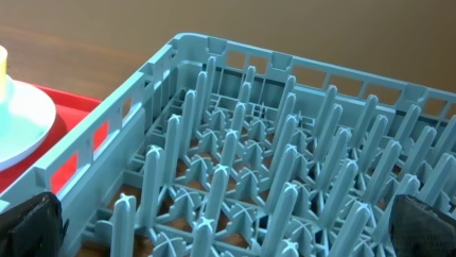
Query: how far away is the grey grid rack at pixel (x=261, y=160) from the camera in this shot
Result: 38.2 cm
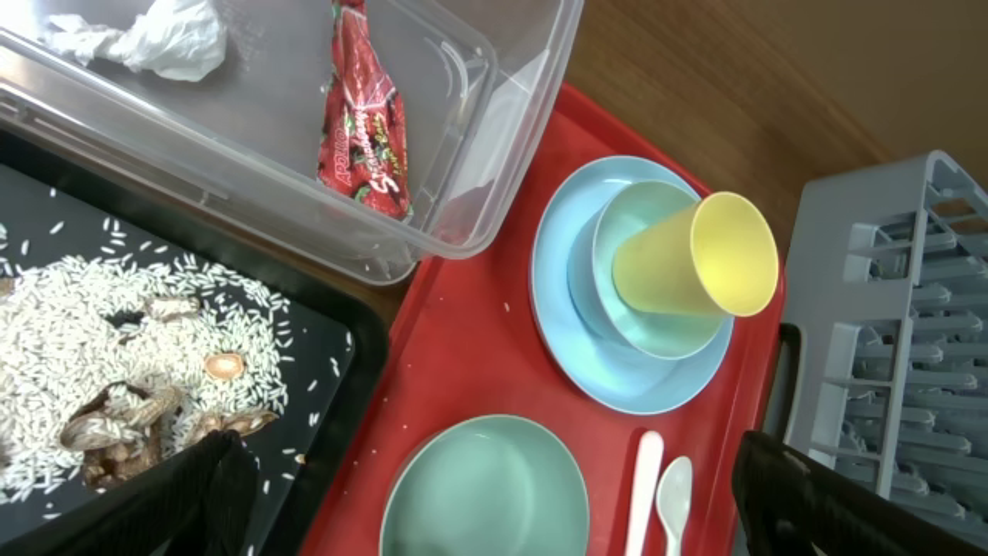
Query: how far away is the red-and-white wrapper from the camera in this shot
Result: 29.6 cm
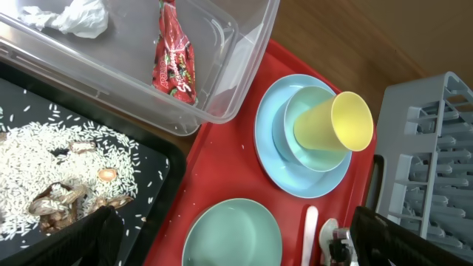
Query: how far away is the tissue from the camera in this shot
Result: 23.8 cm
